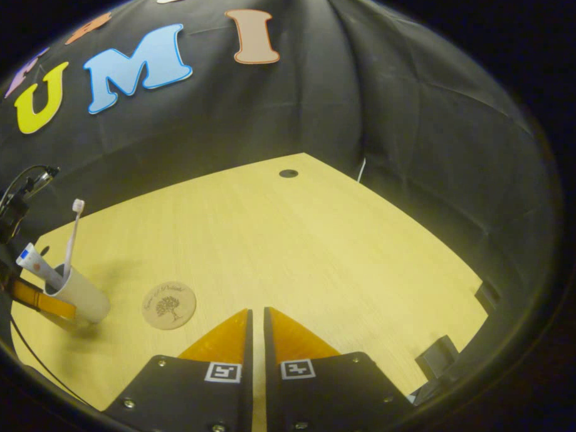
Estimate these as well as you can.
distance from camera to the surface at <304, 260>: 31.9 centimetres
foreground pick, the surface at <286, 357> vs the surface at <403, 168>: The surface at <286, 357>
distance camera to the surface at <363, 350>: 18.6 centimetres
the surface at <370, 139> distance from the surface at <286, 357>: 71.4 centimetres
